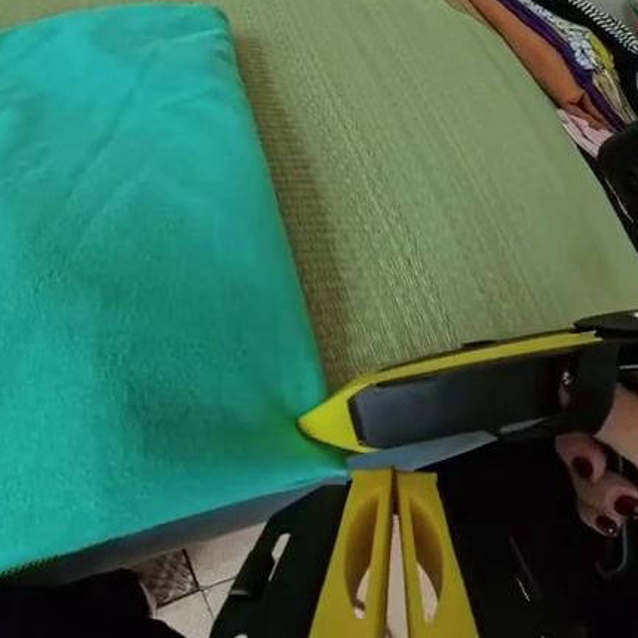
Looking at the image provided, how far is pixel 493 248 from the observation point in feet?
1.556

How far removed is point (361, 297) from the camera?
349mm

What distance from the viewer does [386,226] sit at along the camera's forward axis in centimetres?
40.4

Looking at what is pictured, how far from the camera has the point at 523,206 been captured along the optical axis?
0.570 m

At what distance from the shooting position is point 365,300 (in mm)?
349

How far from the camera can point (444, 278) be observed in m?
0.406

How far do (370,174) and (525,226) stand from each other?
25.3 cm

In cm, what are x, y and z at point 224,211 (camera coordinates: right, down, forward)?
(-5.7, -6.7, 25.9)

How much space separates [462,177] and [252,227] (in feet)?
1.164

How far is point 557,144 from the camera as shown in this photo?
0.817 metres

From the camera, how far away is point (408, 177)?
460mm

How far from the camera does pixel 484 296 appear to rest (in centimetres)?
42.4

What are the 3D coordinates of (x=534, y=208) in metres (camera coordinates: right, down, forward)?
(0.308, -0.188, 0.590)

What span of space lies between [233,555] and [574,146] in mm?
1287

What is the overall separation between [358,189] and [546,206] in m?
0.380

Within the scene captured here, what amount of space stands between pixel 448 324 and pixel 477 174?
27.5 centimetres

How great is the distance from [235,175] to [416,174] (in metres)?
0.258

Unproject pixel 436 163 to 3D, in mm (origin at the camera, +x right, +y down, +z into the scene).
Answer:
(133, -197, 504)

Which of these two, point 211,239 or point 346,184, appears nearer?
point 211,239
